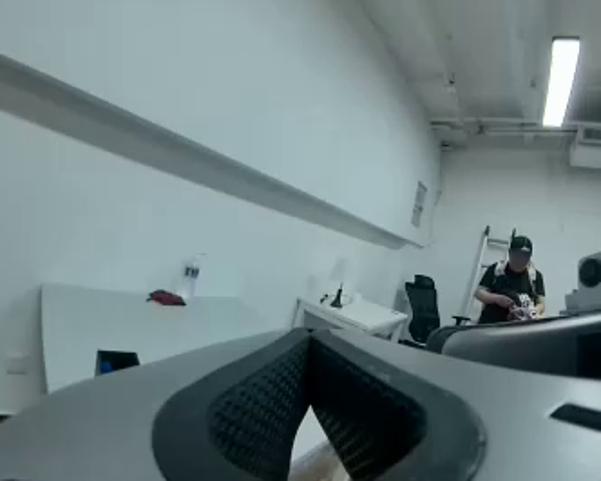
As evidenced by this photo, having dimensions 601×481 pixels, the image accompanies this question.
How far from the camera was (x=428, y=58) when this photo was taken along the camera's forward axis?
1879mm

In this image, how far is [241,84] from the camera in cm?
97.7

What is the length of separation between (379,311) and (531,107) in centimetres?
270.6

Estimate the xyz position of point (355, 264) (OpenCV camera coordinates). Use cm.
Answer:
(36.7, 16.7, 181.3)

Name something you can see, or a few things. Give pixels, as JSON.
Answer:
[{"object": "far-off pen holder", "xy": [116, 362]}, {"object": "person", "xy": [515, 279]}]

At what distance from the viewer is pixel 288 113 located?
1.215m

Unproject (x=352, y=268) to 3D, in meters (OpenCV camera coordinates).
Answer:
(0.334, 0.186, 1.769)

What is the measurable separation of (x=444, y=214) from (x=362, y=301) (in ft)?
7.175

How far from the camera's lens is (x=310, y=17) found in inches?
45.72

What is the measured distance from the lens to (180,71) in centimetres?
77.9

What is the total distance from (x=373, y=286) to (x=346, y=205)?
4.086 ft

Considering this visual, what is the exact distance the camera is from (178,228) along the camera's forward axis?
1.070 metres

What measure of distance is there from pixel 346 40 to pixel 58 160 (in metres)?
1.664

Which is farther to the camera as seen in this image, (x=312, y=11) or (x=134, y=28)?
(x=312, y=11)

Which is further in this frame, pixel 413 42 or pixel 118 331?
pixel 413 42

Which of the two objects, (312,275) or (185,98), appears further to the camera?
(312,275)

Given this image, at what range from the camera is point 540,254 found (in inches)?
109.97

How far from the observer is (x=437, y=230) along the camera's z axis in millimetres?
3562
